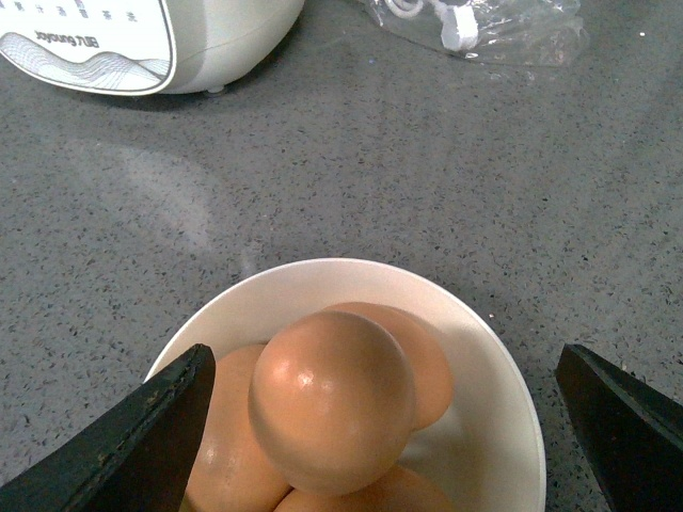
How far off is pixel (379, 109) from whoever took this picture, in centimeters?
About 29.5 cm
does pixel (259, 306) sit further than 29 cm away from the lens
No
What's the length of the vector from pixel (233, 177) to pixel (259, 306), in centimeters?
About 13.2 cm
How far away from the viewer does the egg at (330, 395) sit, in centimeters?
About 8.8 cm
